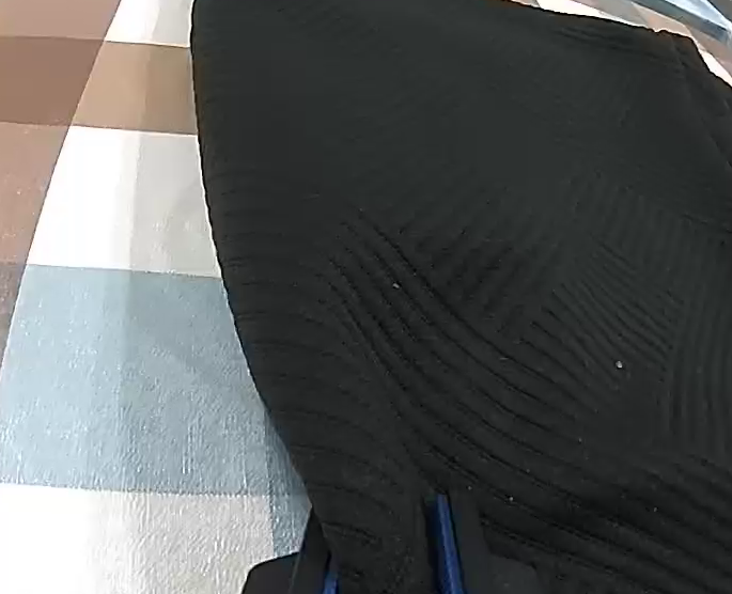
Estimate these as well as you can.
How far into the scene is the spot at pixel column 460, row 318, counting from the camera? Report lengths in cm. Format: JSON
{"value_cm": 19.8}

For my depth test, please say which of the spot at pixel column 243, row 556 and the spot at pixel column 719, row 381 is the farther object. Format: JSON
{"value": "spot at pixel column 719, row 381"}

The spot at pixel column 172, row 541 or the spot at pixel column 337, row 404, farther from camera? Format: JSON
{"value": "spot at pixel column 337, row 404"}

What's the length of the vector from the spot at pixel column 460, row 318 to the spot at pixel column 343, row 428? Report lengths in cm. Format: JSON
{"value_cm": 6.0}

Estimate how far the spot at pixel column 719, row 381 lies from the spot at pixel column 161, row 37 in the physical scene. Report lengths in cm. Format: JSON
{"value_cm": 27.8}

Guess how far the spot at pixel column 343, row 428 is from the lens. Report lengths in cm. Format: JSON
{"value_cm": 15.5}

